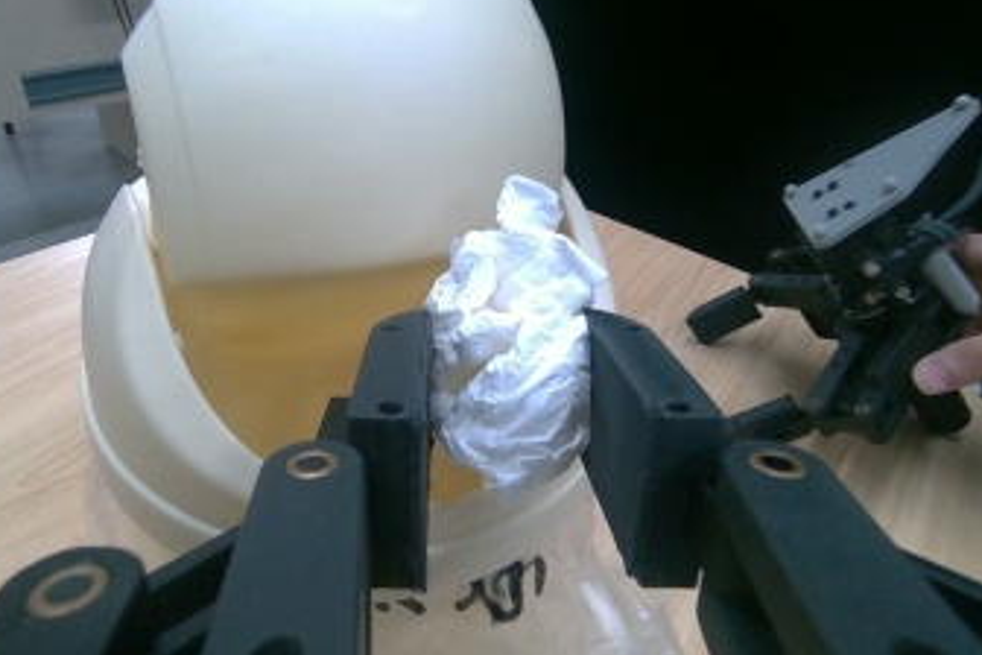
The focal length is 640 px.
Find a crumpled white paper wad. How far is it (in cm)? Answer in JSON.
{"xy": [512, 349], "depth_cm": 9.3}
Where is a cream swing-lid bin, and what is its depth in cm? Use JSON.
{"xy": [302, 197], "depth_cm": 11.8}
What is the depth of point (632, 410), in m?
0.078
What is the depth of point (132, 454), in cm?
12.5
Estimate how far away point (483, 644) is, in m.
0.145
